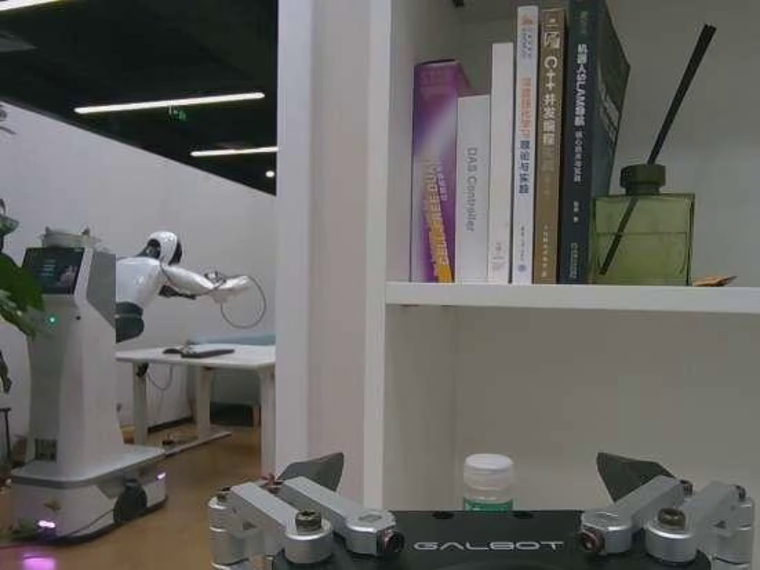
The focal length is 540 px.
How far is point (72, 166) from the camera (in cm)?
334.6
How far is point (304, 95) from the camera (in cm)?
72.0
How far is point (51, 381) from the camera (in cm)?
225.8
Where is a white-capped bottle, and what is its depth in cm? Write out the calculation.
Location: (488, 483)
Edges: (462, 482), (513, 482)
Size in the image = 513 - 462 = 51 px
Real size: about 4.0 cm
Distance from the camera = focal length * real size / size in the image = 540 * 4.0 / 51 = 42.4 cm
